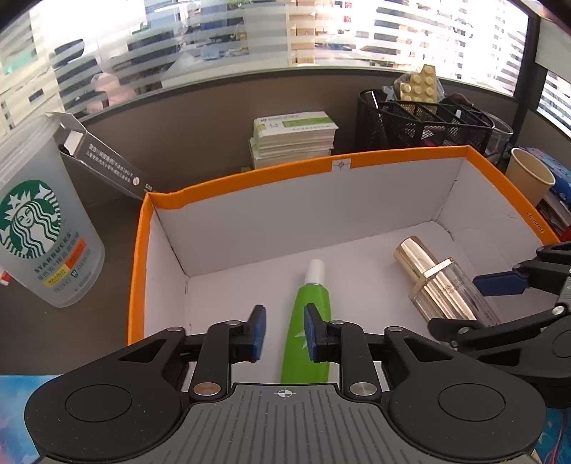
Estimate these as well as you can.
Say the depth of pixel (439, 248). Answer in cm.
25.1 centimetres
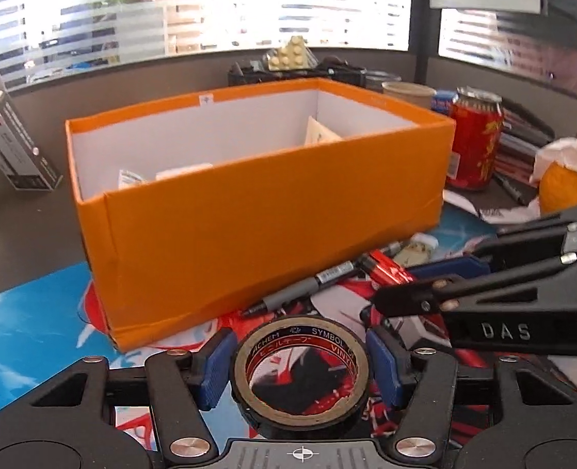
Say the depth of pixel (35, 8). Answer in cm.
34.9 centimetres
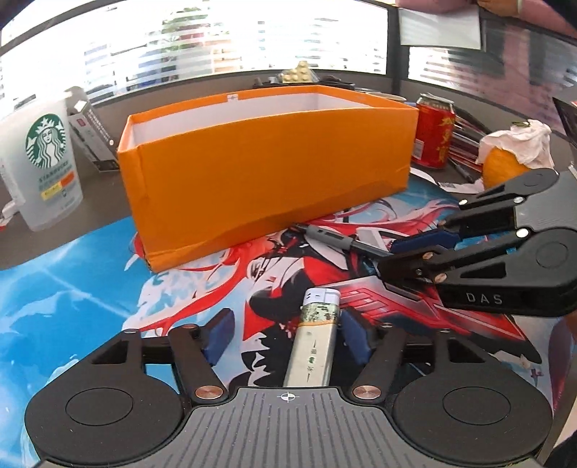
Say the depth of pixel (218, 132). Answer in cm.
16.1 centimetres
